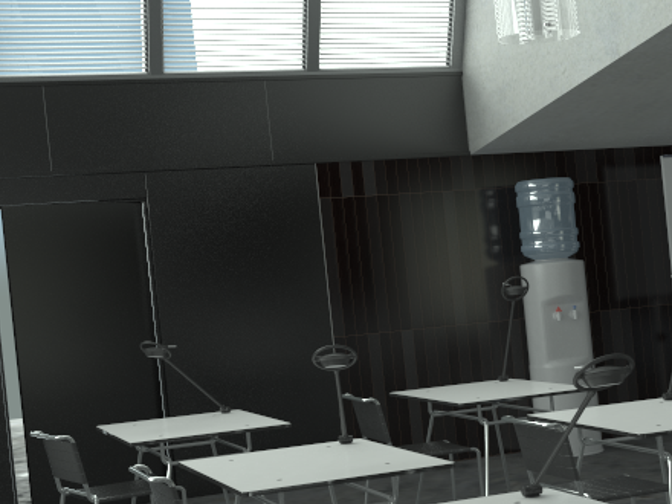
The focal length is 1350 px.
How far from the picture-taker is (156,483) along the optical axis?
440cm

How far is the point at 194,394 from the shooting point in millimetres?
8216

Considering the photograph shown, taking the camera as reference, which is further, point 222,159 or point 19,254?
point 222,159

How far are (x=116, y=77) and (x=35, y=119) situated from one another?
55 cm

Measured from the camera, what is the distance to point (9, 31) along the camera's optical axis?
789cm

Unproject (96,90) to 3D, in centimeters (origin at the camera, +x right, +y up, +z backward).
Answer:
(-141, 95, -810)

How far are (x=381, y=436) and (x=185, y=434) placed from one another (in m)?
1.00

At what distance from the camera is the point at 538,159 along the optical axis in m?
9.03

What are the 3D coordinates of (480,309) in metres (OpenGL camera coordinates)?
(0.95, -0.38, -8.82)

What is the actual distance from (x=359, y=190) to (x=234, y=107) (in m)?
0.94

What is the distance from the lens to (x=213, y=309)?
827 centimetres

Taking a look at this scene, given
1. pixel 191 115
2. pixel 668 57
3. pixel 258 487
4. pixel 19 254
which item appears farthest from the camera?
pixel 191 115

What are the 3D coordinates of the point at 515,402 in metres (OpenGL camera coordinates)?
(1.19, -0.99, -8.89)

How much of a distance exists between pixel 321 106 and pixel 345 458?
4305 mm

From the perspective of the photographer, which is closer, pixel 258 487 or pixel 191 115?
pixel 258 487

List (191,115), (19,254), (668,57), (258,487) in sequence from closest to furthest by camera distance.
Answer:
(258,487) < (668,57) < (19,254) < (191,115)

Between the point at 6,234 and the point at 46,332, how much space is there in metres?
0.60

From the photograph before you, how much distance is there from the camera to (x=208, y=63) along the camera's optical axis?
8.36 meters

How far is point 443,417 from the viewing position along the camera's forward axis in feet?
28.6

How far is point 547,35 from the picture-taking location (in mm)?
5985

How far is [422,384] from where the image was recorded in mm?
8675

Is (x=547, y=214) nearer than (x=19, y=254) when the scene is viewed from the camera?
No

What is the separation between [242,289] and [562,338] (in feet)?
6.74
